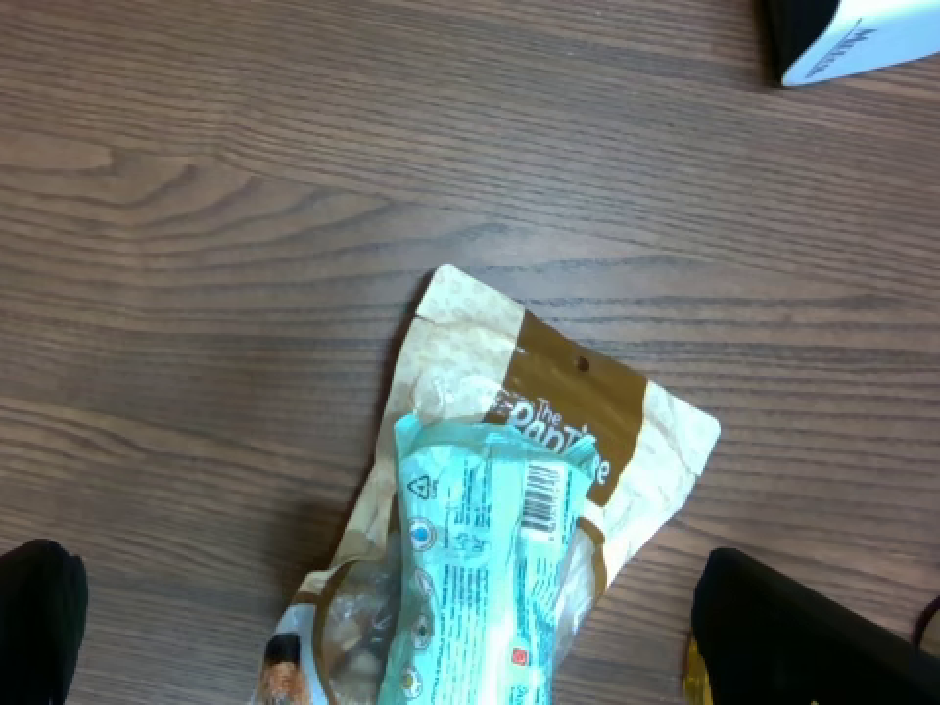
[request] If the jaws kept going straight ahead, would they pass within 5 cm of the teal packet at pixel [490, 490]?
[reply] No.
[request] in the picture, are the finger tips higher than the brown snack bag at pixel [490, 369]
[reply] No.
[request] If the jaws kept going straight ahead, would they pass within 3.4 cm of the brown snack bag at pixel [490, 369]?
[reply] No.
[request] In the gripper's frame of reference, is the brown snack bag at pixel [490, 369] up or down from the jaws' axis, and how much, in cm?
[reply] down by 4.9
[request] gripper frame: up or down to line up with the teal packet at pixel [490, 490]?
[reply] down
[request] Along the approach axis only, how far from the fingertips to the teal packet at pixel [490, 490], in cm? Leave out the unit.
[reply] 12.5
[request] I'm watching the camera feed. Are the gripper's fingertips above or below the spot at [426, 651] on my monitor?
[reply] Above.
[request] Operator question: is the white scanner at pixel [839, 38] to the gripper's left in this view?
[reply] No.
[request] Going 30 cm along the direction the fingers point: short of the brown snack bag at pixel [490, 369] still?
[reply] No.
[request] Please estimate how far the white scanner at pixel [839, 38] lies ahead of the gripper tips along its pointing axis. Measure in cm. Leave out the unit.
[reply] 20.7
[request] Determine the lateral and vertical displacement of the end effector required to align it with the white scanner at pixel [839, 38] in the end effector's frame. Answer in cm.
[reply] right by 18.1; up by 7.5
